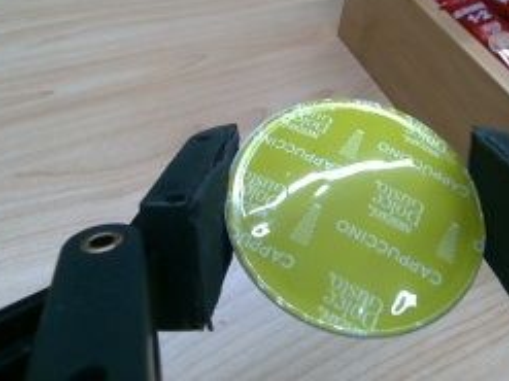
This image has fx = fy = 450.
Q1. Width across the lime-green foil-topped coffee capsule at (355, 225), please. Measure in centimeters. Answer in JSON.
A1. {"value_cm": 4.5}

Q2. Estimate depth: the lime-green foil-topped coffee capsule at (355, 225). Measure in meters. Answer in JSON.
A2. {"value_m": 0.075}

